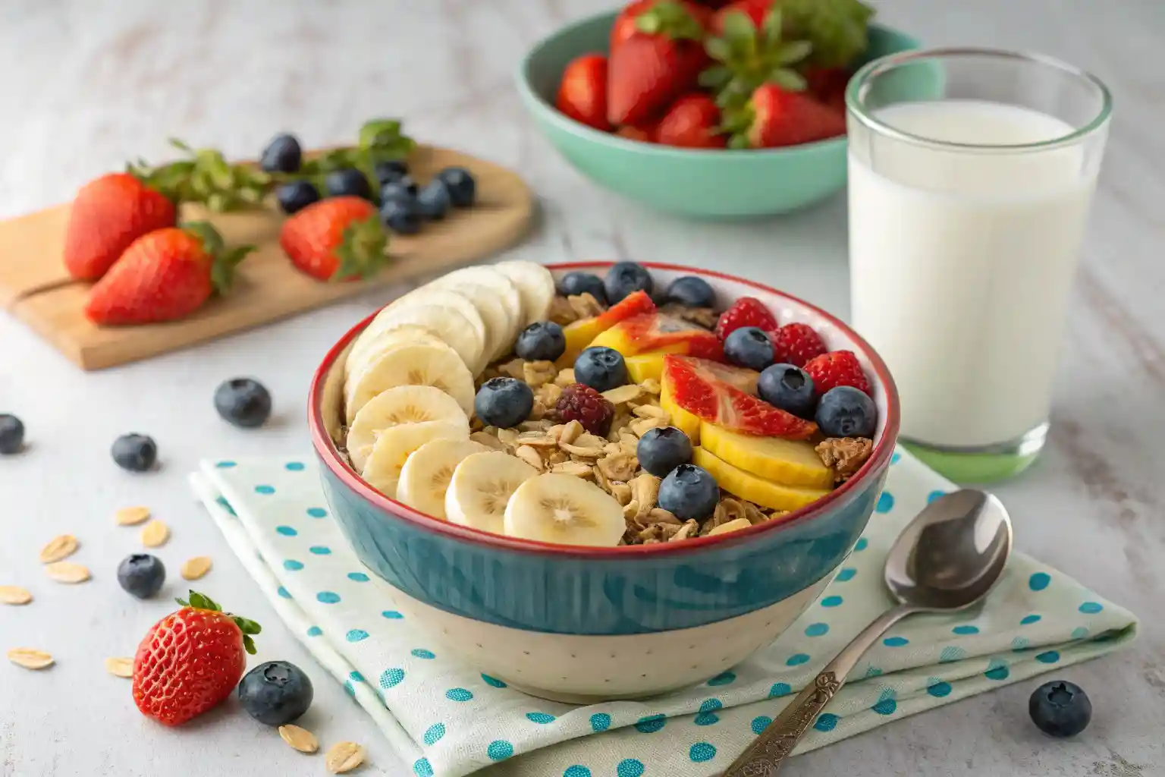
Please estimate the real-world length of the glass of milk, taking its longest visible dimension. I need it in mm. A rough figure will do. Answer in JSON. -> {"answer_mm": 133}
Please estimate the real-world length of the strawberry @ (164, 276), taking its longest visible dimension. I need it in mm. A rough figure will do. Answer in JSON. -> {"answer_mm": 63}
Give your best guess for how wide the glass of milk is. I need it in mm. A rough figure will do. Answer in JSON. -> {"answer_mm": 71}
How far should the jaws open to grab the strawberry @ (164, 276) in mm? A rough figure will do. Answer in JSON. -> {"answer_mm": 32}
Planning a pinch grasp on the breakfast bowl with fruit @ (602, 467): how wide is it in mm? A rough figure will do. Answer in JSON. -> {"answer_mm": 144}
